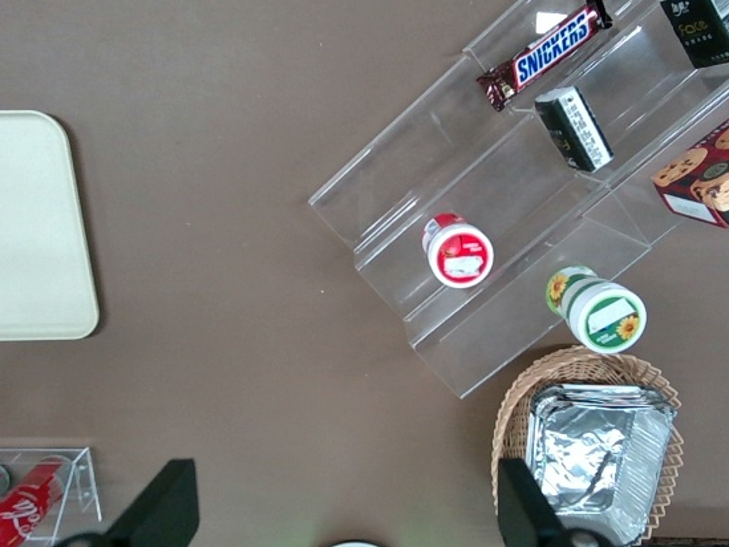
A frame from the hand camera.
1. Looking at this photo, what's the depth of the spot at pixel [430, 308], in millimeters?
587 mm.
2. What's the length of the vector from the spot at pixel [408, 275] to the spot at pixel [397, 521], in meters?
0.349 m.
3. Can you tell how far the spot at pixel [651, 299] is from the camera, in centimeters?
61.6 cm.
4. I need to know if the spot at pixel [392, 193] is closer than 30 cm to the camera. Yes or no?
No.
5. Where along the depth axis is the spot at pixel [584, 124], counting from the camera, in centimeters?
42.3 cm.
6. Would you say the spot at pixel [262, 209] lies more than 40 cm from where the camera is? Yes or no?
Yes.
